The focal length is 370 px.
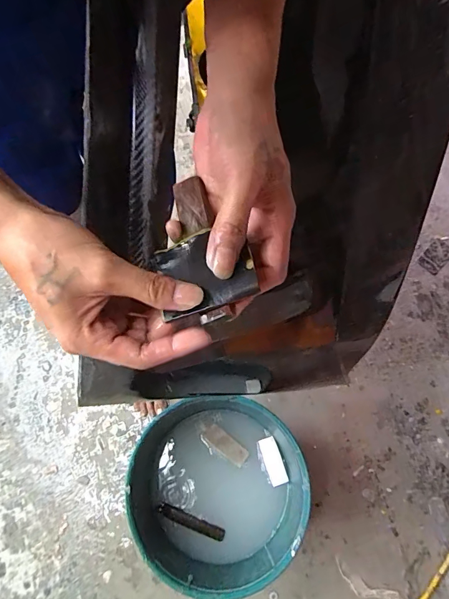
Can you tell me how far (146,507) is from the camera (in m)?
0.719

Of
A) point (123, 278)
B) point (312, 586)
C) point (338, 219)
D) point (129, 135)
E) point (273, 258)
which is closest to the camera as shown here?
point (123, 278)

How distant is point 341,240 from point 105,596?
93.1cm

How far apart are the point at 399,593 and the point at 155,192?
1.013 metres

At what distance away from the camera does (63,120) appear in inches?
18.26

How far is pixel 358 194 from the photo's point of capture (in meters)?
0.412

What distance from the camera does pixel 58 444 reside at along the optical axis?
3.119 ft

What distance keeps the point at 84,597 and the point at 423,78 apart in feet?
3.693

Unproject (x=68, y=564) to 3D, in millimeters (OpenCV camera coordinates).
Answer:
(-358, 611, 855)

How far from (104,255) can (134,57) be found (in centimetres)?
17.7

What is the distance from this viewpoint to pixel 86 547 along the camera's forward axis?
0.866 metres

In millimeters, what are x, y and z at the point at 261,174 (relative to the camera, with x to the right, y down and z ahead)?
(23, -78, 232)

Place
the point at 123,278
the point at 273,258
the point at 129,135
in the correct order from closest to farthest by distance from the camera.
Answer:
1. the point at 123,278
2. the point at 273,258
3. the point at 129,135

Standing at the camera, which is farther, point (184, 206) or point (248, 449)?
point (248, 449)

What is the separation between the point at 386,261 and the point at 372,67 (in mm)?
212

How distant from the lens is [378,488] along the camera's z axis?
2.983ft

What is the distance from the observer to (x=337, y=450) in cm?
93.8

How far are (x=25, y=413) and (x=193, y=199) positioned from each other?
3.110 ft

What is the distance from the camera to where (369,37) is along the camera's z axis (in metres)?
0.344

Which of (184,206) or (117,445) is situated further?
(117,445)

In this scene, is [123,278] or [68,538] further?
[68,538]

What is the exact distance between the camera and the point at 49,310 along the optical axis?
22.8cm

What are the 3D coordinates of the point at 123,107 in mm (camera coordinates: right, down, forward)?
(-83, -158, 305)
